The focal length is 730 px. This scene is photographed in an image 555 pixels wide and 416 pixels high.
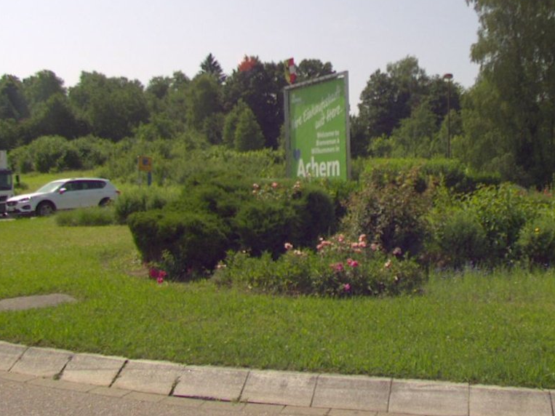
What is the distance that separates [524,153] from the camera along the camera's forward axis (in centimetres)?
5064

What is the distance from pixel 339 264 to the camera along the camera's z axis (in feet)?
26.0

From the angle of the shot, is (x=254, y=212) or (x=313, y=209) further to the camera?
(x=313, y=209)

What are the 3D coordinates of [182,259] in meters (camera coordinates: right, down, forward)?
(-1.21, 0.64, 9.47)

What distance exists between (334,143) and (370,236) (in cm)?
703

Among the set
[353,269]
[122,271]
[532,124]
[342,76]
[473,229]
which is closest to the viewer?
[353,269]

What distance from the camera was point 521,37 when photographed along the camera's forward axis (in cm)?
4774

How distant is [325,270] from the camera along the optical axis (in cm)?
814

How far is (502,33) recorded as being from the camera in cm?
4771

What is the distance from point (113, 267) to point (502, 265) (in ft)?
18.0

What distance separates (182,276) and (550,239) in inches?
186

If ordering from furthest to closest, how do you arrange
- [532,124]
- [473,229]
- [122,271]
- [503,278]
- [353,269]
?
[532,124] → [122,271] → [473,229] → [503,278] → [353,269]

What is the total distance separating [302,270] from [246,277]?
2.46 feet

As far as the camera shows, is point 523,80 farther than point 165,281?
Yes

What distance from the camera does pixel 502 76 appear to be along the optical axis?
48.5 metres

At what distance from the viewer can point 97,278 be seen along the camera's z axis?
9214 mm

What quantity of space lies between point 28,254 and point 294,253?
4965 millimetres

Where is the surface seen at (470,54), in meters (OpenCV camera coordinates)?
(14.05, -10.79, 51.71)

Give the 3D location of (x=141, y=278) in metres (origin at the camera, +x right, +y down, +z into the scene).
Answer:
(-1.74, 0.87, 9.42)

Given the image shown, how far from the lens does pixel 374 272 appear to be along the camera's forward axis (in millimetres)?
7983

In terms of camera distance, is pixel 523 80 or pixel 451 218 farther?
pixel 523 80

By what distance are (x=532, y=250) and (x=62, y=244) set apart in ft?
30.0

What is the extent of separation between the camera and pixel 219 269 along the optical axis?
352 inches
